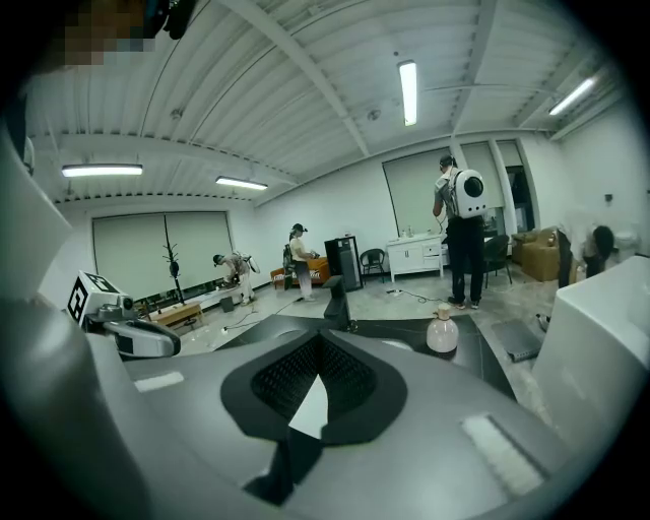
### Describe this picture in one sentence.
A wide fisheye view past a dark gripper shows a white-walled room with a corrugated ceiling, where several people, some wearing backpack-like gear, stand or bend over among furniture.

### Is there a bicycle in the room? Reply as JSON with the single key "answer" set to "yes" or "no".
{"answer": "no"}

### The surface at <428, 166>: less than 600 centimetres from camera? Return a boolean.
True

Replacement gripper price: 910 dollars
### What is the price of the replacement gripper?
910 dollars

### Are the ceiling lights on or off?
On

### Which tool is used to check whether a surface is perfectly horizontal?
A spirit level

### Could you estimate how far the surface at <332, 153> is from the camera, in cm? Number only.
290

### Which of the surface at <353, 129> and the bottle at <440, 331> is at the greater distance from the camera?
surface at <353, 129>

